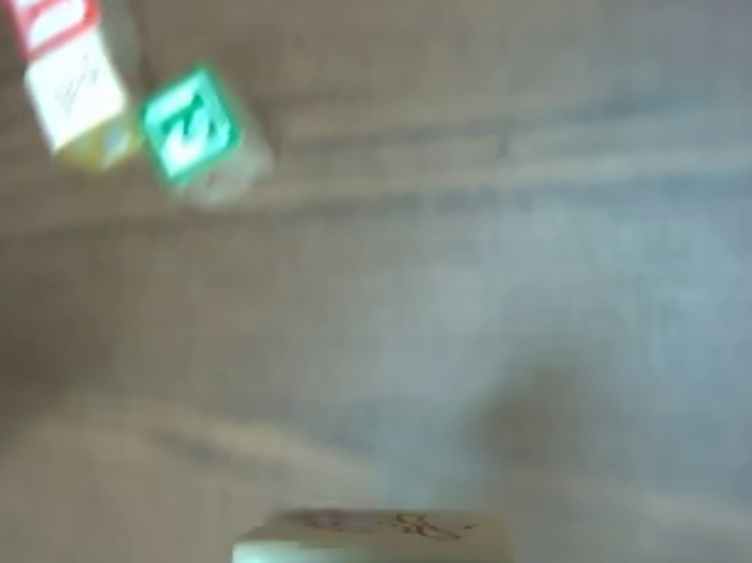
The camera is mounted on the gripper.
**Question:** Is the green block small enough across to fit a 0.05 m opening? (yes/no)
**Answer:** Yes.

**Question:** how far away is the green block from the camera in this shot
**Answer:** 0.250 m.

